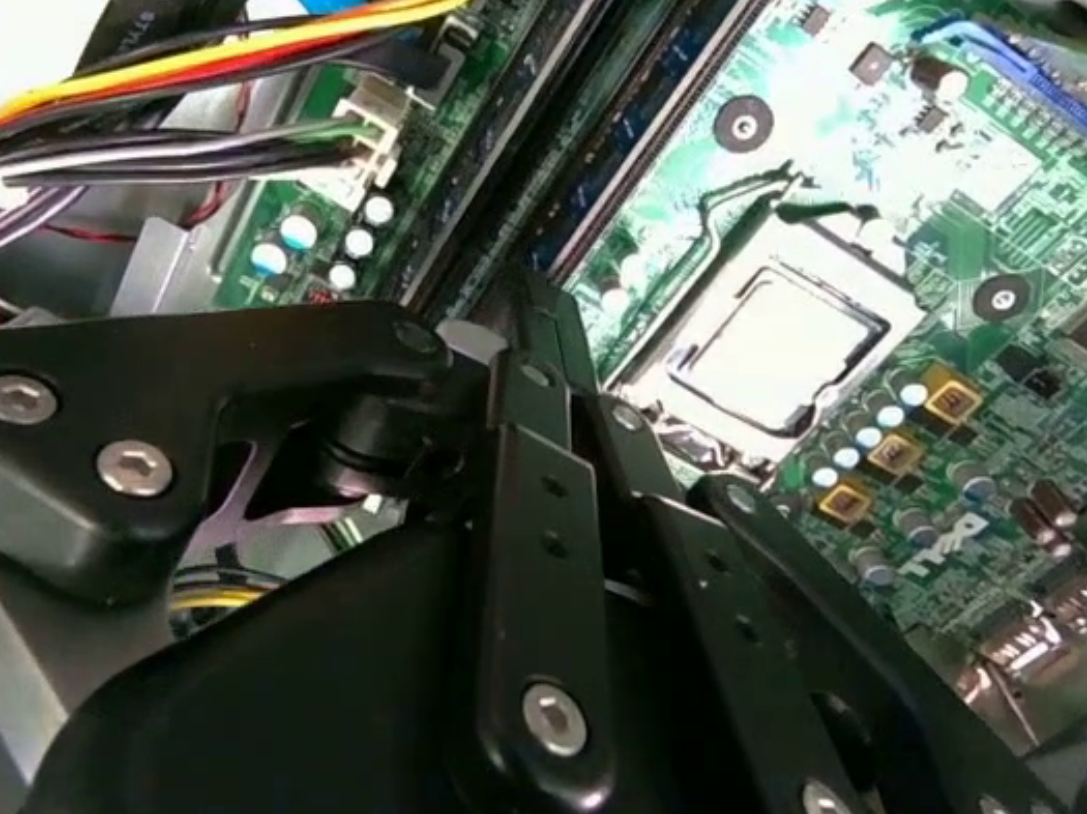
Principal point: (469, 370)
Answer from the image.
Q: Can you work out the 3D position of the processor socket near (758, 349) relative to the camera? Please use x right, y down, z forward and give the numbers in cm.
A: (6.7, -0.5, 18.9)
